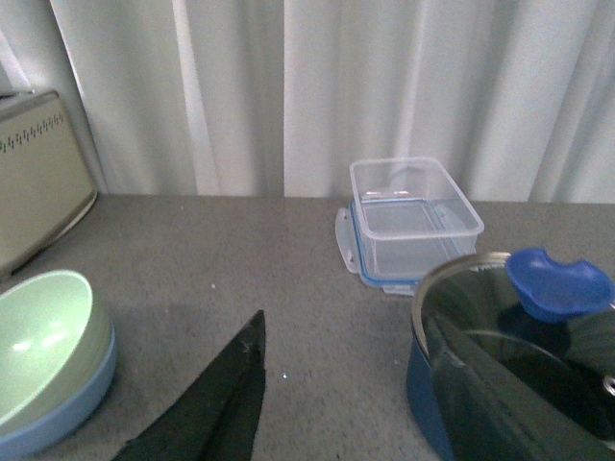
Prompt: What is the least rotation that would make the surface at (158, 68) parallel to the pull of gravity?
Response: 4°

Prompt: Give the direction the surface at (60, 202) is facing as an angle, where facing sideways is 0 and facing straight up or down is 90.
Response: 0°

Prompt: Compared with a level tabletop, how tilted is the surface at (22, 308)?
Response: 81°

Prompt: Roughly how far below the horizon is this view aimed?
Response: 31°

